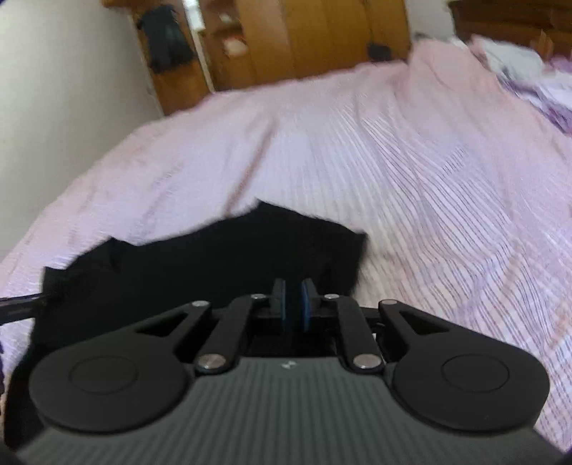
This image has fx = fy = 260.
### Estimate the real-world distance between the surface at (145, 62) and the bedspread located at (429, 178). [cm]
roughly 414.7 cm

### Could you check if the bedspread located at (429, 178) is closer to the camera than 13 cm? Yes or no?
no

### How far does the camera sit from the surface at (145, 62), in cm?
roughly 292.6 cm

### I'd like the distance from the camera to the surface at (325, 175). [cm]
roughly 37.1 cm

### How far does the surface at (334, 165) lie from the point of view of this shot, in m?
roughly 0.386 m

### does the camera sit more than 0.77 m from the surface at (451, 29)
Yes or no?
yes

